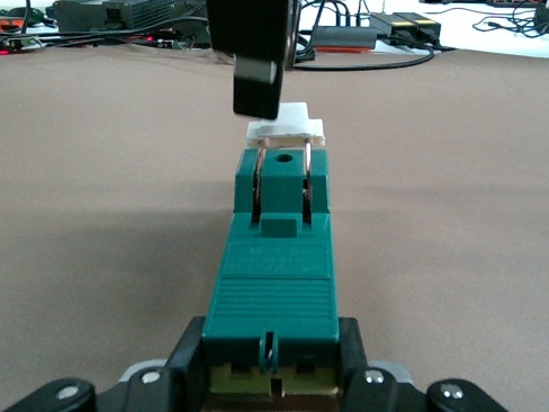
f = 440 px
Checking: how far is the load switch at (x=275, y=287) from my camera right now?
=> It's 15.2 centimetres away.
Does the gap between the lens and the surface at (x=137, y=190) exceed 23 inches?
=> No.
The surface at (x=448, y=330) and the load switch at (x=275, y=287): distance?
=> Close to 7.4 centimetres.
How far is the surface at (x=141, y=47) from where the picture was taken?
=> The depth is 62.7 centimetres.
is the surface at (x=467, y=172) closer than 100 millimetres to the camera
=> No.
